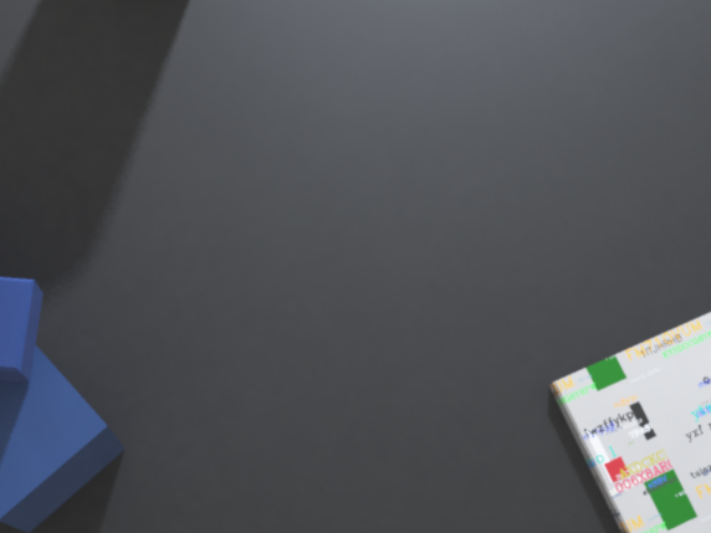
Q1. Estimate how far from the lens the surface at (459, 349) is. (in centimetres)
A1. About 62.3 cm from the camera.

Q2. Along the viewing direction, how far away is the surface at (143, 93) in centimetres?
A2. Looks like 65.2 cm.

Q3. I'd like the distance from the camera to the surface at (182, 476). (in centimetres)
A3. Looks like 59.4 cm.

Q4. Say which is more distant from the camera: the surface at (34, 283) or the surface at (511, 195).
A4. the surface at (511, 195)

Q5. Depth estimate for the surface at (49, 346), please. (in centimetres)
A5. The surface at (49, 346) sits about 60.8 cm away.

